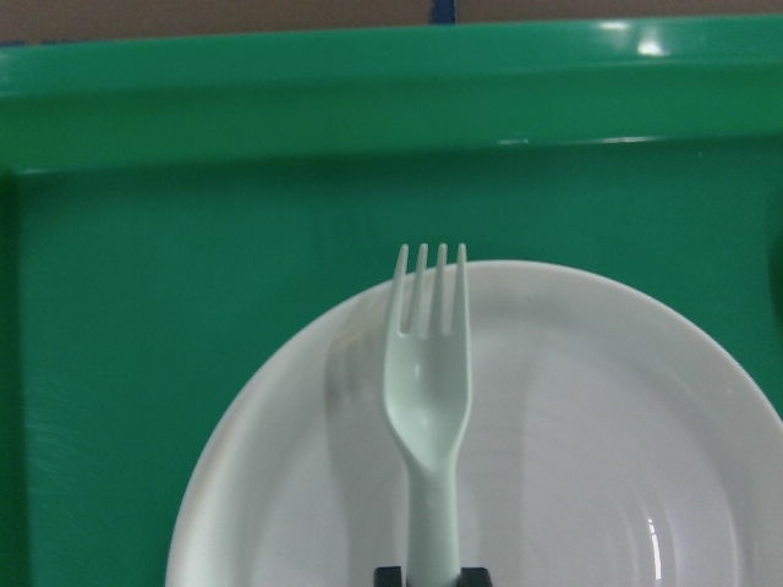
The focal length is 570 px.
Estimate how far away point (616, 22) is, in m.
0.157
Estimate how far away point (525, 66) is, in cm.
15.5
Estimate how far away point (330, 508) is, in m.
0.169
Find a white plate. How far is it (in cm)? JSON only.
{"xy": [620, 464], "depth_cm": 17.5}
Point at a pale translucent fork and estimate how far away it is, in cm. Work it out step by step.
Pixel: (428, 391)
Edge pixels: (387, 415), (467, 415)
Span in pixels = 467 − 387 = 80 px
True span ≈ 2.3 cm
Distance = focal length × true span / span in pixels = 570 × 2.3 / 80 = 16.4 cm
